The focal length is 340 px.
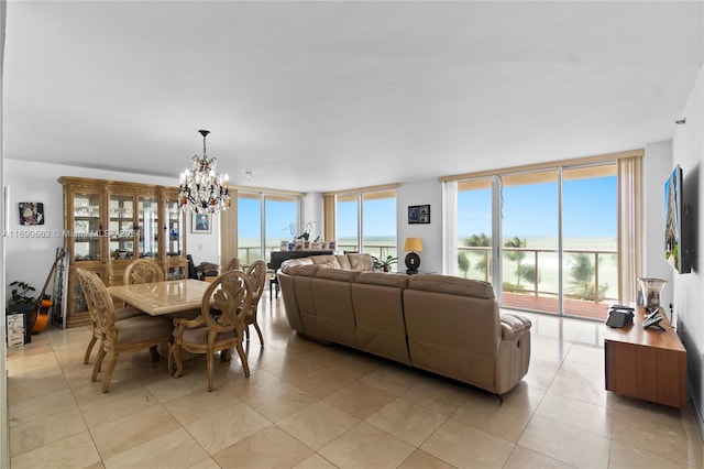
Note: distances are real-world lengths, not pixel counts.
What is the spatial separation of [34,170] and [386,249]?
6229mm

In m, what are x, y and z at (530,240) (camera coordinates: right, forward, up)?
(3.07, 5.90, -0.10)

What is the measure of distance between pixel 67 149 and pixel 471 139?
189 inches

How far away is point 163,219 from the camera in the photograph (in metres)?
5.68

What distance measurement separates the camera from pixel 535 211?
19.0 ft

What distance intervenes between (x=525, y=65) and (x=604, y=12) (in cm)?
53

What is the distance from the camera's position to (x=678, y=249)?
259 cm

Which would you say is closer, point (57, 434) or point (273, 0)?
point (273, 0)

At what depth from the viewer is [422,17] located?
1703 millimetres

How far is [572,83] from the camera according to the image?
2461 mm

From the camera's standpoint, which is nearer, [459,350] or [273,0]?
[273,0]

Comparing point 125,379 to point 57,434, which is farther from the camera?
point 125,379

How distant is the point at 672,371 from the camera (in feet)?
7.88

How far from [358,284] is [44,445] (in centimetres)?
244

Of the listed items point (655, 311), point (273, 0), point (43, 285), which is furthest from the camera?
point (43, 285)

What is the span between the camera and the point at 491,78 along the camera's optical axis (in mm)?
2385

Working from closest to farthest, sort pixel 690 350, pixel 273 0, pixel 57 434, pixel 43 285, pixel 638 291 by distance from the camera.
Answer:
pixel 273 0 < pixel 57 434 < pixel 690 350 < pixel 638 291 < pixel 43 285

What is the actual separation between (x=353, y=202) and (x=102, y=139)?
542 cm

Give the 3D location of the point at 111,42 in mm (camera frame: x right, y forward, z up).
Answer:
(-1338, 1912, 1069)

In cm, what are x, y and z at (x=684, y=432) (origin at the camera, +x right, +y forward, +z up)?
(216, 223, -128)

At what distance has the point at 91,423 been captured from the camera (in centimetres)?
235

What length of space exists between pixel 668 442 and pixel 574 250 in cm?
376

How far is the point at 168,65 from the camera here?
7.12 feet
